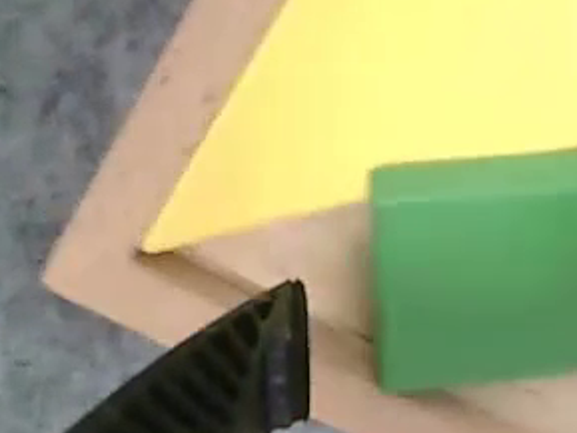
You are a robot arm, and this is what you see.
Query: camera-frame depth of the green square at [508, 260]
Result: 120 mm
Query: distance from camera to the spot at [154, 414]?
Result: 100 mm
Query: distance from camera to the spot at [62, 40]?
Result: 126 mm
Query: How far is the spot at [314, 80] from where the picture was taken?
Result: 116 mm
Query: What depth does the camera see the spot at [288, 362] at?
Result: 113 mm
